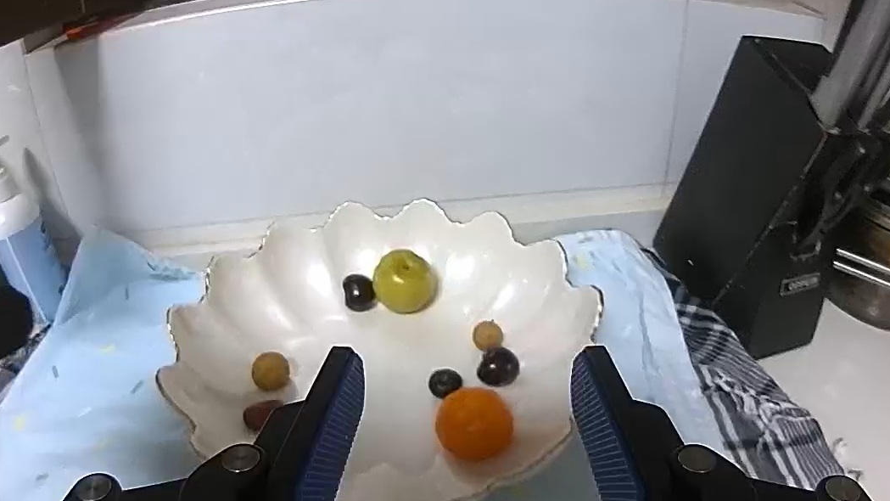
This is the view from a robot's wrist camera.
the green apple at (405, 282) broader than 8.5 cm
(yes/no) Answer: No.
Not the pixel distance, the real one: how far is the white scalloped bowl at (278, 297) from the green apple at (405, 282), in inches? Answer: 4.1 in.
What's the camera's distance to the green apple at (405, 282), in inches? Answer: 15.3 in.
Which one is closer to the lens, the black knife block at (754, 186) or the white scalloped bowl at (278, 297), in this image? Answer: The black knife block.
